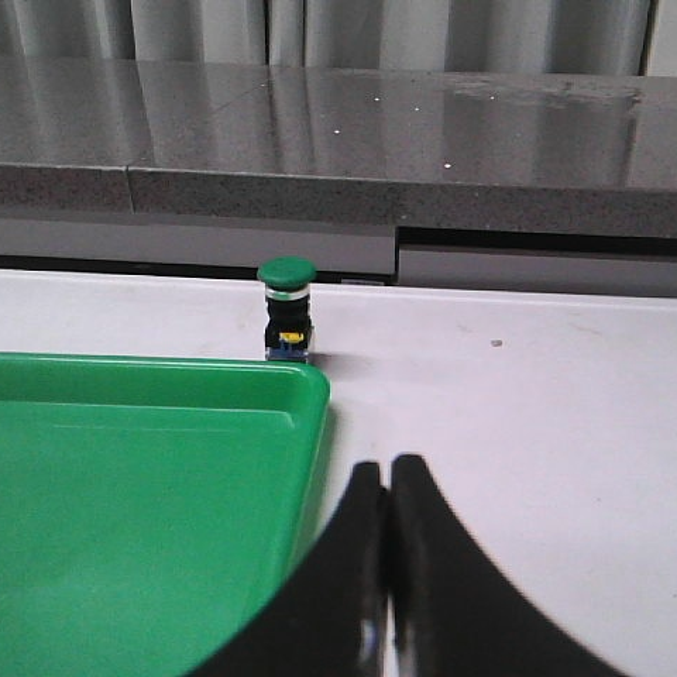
Prompt: Where does the green tray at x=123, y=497 sit laterally compared with the fingertips, in cm?
Response: 14.3 centimetres left

Prompt: What's the straight-line gap from fingertip to the green button, in cm?
Response: roughly 34.1 centimetres

Prompt: fingertips to the green tray, forward component along the tool axis only, in cm?
Response: roughly 21.8 centimetres

